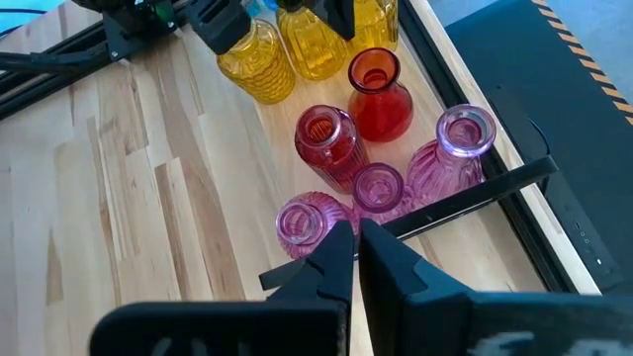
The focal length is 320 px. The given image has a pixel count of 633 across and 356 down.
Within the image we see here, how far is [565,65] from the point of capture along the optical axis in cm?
117.2

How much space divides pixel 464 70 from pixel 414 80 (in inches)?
3.23

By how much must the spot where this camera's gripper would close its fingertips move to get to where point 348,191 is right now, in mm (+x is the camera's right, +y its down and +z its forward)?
(13, -6, 195)

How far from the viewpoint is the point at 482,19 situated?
128.6 centimetres

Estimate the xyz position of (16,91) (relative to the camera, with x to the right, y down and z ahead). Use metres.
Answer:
(-0.544, -0.153, 0.562)

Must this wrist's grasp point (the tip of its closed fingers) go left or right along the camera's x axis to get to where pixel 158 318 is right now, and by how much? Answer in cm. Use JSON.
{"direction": "left", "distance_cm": 2.9}

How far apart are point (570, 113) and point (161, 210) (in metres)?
1.32

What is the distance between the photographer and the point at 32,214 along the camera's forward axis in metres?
0.51

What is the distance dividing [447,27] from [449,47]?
42.01 inches

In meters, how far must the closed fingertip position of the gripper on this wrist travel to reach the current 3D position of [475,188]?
0.12

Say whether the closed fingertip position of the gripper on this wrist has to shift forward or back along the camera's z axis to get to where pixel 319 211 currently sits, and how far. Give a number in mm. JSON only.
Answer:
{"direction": "forward", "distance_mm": 133}

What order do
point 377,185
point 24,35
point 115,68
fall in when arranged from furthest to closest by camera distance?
point 24,35
point 115,68
point 377,185

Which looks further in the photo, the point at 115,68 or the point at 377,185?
the point at 115,68

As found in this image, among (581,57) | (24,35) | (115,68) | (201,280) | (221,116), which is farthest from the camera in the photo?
(581,57)

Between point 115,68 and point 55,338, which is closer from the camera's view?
point 55,338

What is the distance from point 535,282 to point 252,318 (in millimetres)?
384

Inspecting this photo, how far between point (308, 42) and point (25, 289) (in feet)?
1.79

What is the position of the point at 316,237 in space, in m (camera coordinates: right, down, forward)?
(-0.005, 0.042, 0.228)

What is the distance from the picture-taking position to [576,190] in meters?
1.07

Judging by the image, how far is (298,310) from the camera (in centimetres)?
3.5

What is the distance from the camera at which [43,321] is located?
45.5 centimetres

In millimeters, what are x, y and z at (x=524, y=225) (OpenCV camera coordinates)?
(211, 50, 335)

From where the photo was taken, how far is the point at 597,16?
1207mm

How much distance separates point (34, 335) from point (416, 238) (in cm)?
54.8

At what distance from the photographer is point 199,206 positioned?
44.2cm

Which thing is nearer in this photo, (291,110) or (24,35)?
(291,110)

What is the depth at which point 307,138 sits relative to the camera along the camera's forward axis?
0.24m
